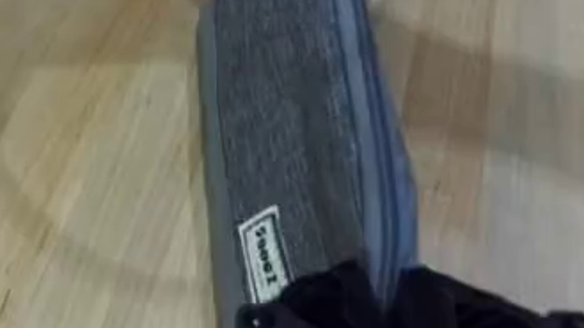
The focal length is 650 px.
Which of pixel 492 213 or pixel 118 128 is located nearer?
pixel 118 128

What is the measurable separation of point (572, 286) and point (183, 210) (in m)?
0.185

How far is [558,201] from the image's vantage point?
34.1 centimetres

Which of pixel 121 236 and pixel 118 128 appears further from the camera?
pixel 118 128

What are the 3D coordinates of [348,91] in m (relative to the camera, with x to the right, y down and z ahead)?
(0.018, -0.024, 0.223)

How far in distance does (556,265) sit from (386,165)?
14.9 cm

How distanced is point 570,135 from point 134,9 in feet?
0.800

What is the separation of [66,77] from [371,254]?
188 mm

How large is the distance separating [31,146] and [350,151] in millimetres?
157

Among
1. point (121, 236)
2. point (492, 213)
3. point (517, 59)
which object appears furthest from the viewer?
point (517, 59)

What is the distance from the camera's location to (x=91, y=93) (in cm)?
31.3

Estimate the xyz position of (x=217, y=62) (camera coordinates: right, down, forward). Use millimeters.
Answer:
(-34, -45, 296)

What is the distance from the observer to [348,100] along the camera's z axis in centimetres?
22.2

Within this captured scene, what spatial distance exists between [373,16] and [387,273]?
21.9cm

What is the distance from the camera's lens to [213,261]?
276 millimetres

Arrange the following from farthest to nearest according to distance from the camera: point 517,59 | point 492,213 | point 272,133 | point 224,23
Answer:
point 517,59, point 492,213, point 224,23, point 272,133

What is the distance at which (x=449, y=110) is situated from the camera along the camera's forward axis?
1.181ft

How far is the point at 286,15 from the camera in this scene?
0.255m

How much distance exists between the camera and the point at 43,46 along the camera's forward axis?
1.058 feet

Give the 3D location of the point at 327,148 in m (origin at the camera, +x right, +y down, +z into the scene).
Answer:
(0.011, -0.005, 0.218)

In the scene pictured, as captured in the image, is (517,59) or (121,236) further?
(517,59)

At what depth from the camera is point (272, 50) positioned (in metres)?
0.258

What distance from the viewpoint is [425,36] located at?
388mm
